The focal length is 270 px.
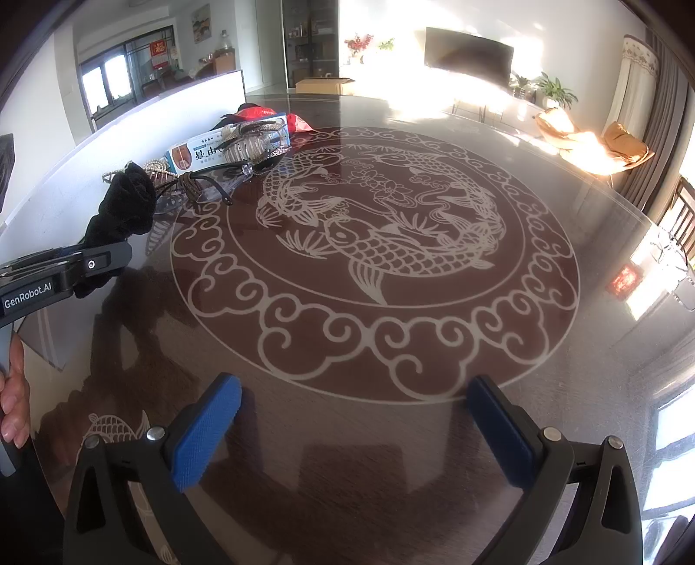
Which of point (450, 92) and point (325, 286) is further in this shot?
point (450, 92)

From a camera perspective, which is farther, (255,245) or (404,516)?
(255,245)

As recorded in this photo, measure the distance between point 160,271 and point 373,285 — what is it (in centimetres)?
15.0

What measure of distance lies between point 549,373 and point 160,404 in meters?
0.205

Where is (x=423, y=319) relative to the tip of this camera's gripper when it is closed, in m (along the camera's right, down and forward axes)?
(0.035, -0.026, 0.004)

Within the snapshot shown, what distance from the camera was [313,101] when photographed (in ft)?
1.372

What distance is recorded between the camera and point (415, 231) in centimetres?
17.3

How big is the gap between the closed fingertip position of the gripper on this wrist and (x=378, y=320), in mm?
28

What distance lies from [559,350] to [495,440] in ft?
0.275

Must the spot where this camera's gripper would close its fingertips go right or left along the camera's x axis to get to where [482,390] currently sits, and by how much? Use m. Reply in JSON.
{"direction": "right", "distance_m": 0.052}

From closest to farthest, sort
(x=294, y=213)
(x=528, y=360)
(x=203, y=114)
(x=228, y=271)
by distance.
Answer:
(x=528, y=360) < (x=228, y=271) < (x=294, y=213) < (x=203, y=114)

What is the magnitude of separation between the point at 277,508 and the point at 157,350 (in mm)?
105

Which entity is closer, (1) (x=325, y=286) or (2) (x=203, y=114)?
(1) (x=325, y=286)

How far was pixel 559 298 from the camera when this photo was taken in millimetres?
141

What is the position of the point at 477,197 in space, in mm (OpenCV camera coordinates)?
(110, -88, 205)

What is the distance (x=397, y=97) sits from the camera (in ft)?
7.099

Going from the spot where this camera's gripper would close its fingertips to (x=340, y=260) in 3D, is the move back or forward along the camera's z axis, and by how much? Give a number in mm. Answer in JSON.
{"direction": "forward", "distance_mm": 28}

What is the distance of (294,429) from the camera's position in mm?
101

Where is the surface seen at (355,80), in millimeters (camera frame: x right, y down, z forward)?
(29, -2355, 2181)

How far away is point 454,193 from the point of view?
0.207 m

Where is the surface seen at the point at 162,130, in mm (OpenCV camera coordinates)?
(-251, -221, 231)

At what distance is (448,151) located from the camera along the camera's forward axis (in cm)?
26.5

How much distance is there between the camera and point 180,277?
15.1 centimetres

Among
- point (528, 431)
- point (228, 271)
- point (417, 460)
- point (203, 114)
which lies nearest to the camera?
point (528, 431)

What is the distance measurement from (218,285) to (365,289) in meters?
0.087

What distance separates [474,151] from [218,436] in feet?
1.207

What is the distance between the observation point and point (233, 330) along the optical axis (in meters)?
0.129
